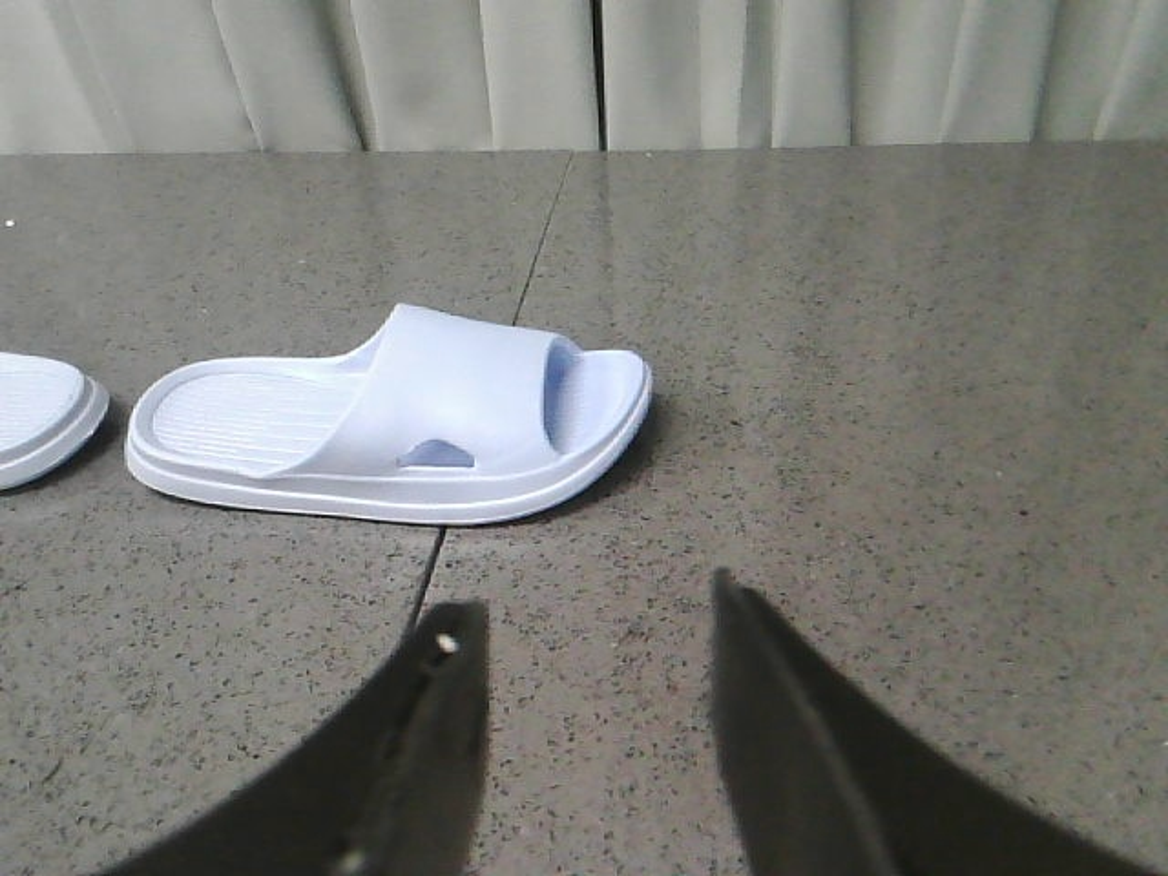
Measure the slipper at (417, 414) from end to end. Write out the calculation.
Real size ~ 22.7 cm
Opposite edges: (147, 391), (634, 434)
Size in pixels = sqrt((634 - 147)**2 + (434 - 391)**2) = 489 px
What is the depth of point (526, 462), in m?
0.372
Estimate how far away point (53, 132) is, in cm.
77.1
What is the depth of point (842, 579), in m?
0.345
